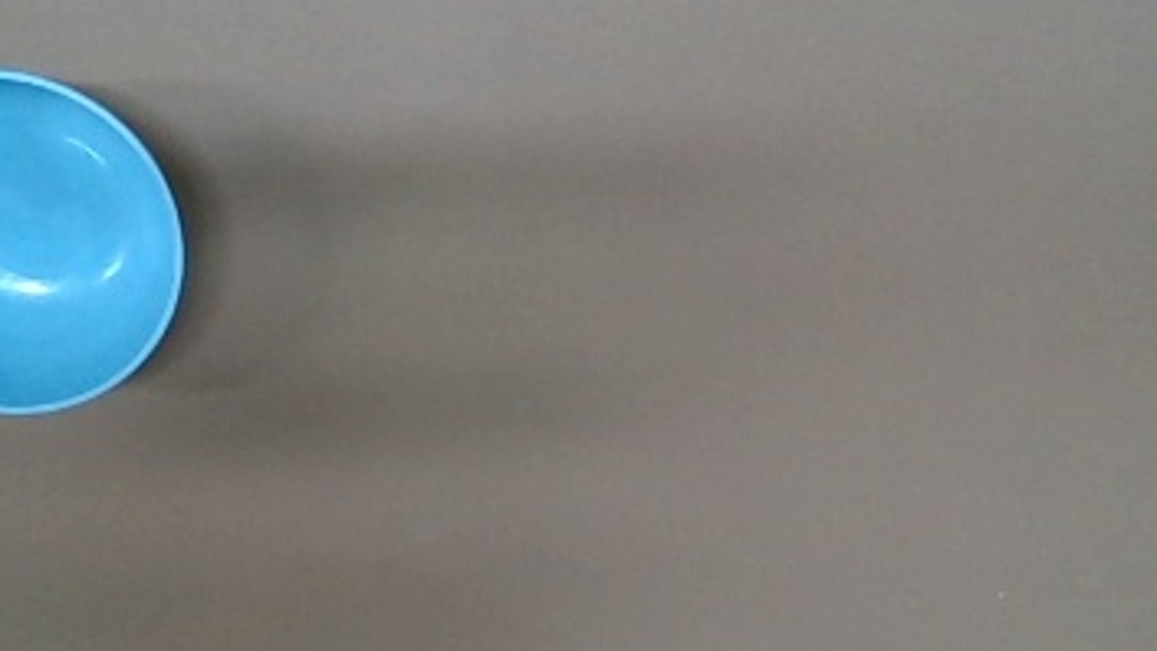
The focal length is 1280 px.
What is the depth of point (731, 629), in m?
0.622
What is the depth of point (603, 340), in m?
0.570
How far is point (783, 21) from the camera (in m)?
0.532
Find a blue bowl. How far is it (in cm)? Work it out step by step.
Position in the image: (8, 238)
Endpoints: (3, 70), (3, 412)
Apparent size = 412 - 70 = 342 px
Physical size ≈ 13.4 cm
Depth = focal length × physical size / apparent size = 1280 × 13.4 / 342 = 50.2 cm
